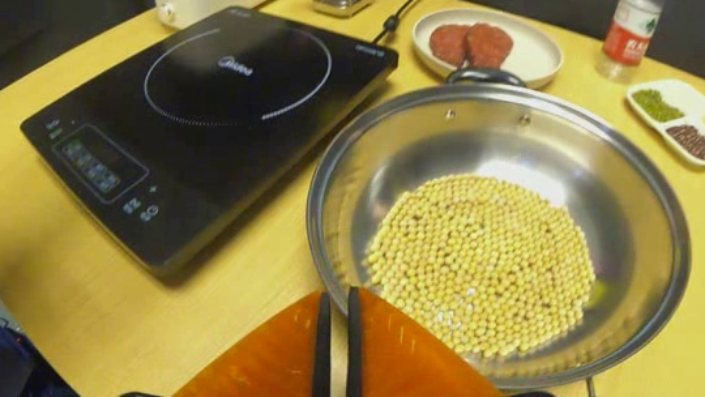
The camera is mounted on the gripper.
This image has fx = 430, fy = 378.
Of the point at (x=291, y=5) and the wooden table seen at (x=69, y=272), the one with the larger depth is the point at (x=291, y=5).
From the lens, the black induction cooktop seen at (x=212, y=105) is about 35 centimetres away.
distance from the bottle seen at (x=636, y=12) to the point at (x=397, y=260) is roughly 47 centimetres
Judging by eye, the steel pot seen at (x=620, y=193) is 30 centimetres from the camera.
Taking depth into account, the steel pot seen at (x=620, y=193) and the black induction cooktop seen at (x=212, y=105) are 37 centimetres apart.
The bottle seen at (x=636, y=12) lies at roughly 40 centimetres from the camera.
